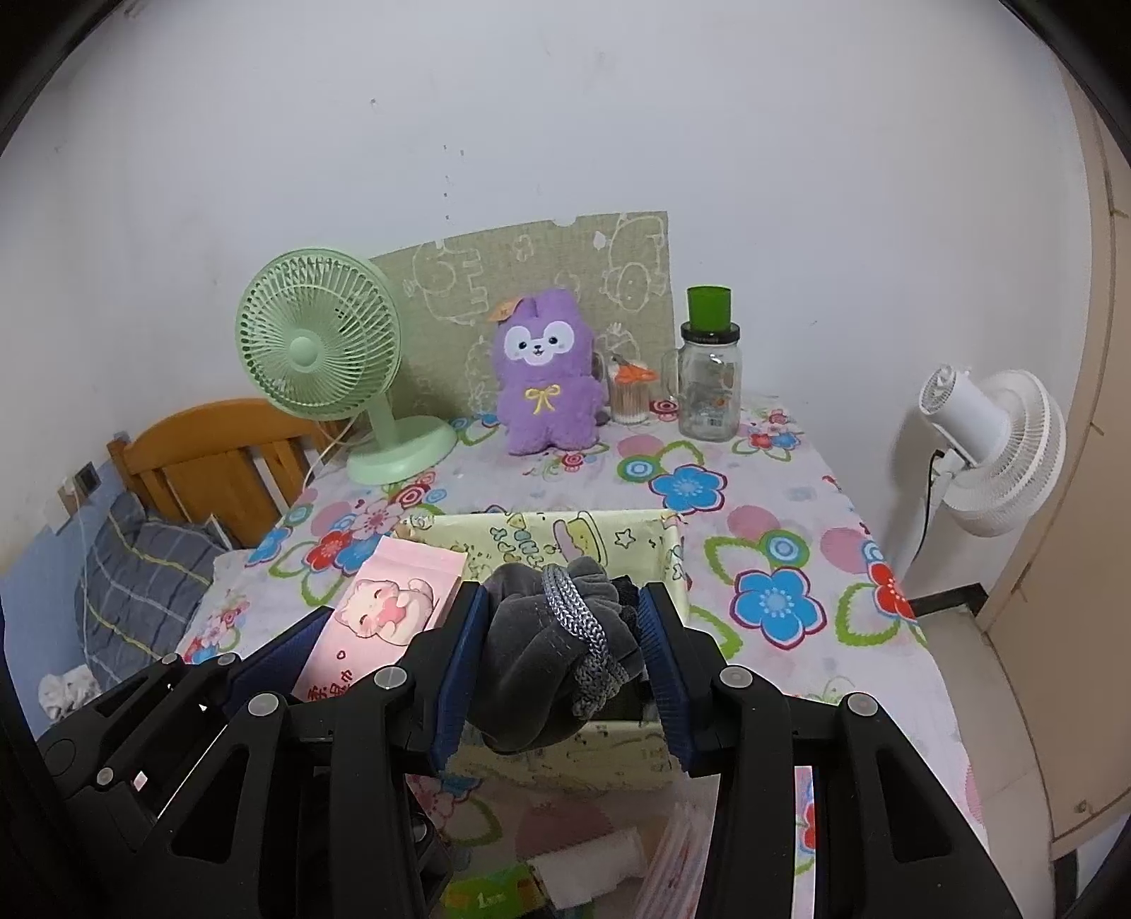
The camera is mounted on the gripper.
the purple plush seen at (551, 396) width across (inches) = 4.8
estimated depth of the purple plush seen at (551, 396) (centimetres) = 52.0
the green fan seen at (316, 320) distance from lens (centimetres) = 38.5
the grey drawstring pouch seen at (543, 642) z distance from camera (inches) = 4.1
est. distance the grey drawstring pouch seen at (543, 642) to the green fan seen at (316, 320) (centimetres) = 43.6
